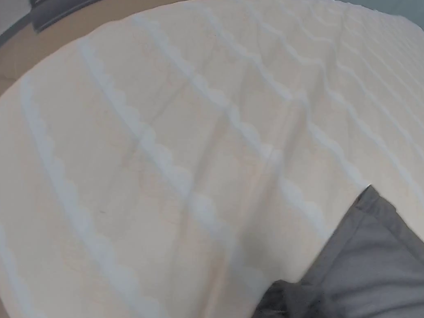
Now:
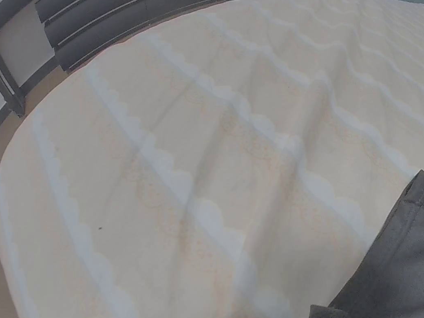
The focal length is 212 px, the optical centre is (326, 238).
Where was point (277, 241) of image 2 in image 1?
[259, 233]
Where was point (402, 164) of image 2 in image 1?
[357, 177]
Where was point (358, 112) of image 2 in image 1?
[328, 130]
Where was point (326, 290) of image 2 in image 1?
[294, 271]
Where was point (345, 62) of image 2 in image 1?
[322, 80]
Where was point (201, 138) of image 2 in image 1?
[198, 139]
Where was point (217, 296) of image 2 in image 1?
[211, 273]
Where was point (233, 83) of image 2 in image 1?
[226, 88]
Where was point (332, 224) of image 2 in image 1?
[300, 222]
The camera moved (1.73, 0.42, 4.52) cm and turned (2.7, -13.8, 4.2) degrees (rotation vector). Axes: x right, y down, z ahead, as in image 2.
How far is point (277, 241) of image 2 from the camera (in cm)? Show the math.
Same point in image 1: (259, 233)
Lens distortion: small
Without the rotation = (259, 233) rotated by (-2.7, 13.8, -4.2) degrees = (312, 246)
Shift in x = 312 - 277 = 35 px
Pixels from centre = 312 - 326 = -14 px
Depth = (focal length * move right - pixels from centre * move ahead) / shift = (212 * 1.73 - (-14) * 4.52) / 35 = (366.76 - (-63.28)) / 35 = 430.04 / 35 = 12.3 cm
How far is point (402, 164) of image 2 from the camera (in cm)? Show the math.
Same point in image 1: (357, 177)
Lens distortion: too large to triangulate
Estimated depth ≈ 17.4 cm
